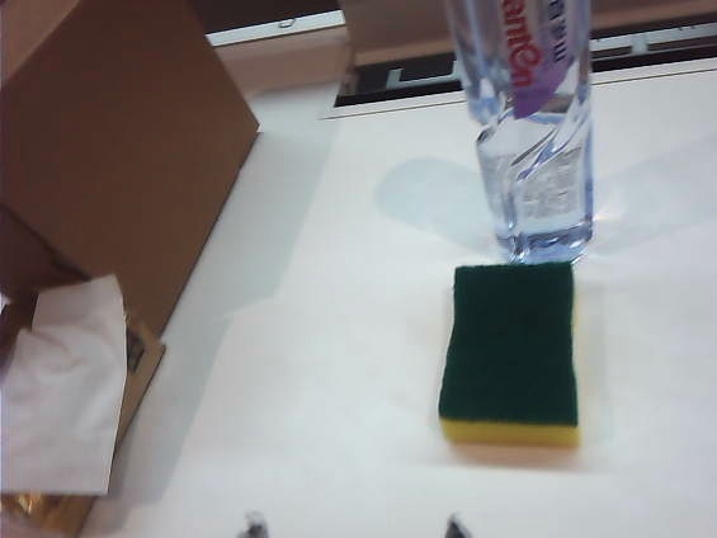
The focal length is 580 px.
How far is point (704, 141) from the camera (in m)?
0.395
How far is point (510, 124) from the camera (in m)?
0.279
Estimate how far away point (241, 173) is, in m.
0.513
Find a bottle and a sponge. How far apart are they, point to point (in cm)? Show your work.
Bottle: pixel (523, 50), depth: about 24.3 cm
Sponge: pixel (509, 380), depth: about 29.5 cm
Difference in the image plane: about 14.6 cm
Depth difference = 29.5 - 24.3 = 5.2 cm
Straight-line distance = sqrt(difference in the image plane^2 + depth difference^2) = sqrt(14.6^2 + 5.2^2) = 15.5 cm
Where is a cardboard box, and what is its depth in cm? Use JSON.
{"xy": [128, 127], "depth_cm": 38.5}
